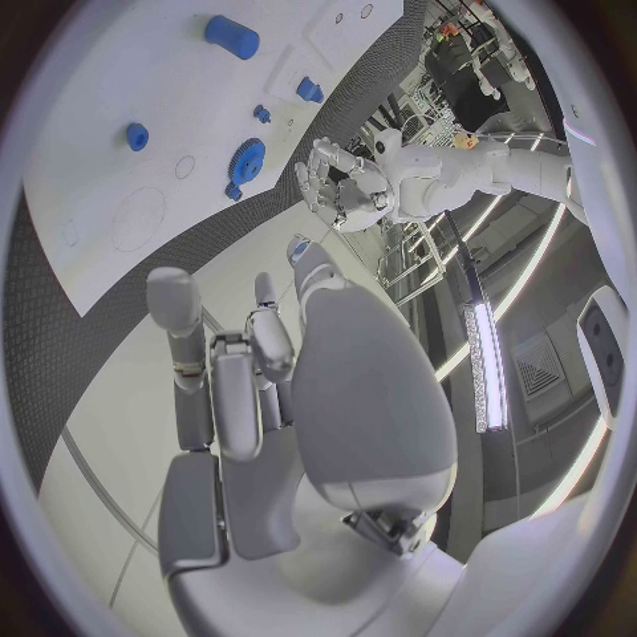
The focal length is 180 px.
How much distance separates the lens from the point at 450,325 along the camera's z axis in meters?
1.918

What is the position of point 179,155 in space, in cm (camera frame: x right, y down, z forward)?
(-12.6, -12.4, 11.5)

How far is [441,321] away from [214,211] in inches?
103.69

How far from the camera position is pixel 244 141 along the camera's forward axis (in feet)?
0.585

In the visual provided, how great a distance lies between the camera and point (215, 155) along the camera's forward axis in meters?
0.158

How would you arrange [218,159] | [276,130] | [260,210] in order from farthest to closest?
[260,210] → [276,130] → [218,159]

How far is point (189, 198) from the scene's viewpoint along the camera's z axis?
0.171 meters

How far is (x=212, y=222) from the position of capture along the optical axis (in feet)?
0.853

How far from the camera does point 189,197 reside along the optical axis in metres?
0.168

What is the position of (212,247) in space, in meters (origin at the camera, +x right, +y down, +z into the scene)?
(-0.206, -0.117, 0.326)

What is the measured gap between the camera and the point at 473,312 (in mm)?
489

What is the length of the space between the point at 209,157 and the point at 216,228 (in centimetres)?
15.1

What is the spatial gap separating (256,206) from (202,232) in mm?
160

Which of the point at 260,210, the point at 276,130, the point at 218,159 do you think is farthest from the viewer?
the point at 260,210

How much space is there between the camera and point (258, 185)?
29.8 centimetres

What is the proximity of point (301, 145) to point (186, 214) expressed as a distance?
26.1 cm

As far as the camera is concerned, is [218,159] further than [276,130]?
No

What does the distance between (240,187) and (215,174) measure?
0.263 feet

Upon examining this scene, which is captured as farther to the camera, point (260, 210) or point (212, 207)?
point (260, 210)

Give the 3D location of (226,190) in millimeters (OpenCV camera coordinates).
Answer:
(-127, -152, 221)

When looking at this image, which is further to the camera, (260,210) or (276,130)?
(260,210)

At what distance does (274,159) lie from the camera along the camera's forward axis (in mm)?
272

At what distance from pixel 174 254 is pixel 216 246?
126 mm
